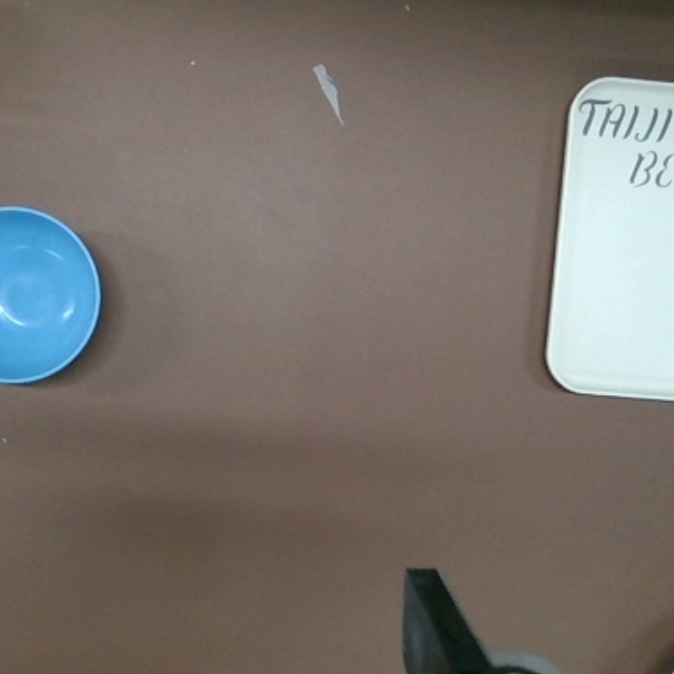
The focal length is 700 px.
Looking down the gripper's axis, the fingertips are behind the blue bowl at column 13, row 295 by 40.8 centimetres.
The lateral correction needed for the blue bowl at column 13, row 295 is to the left.
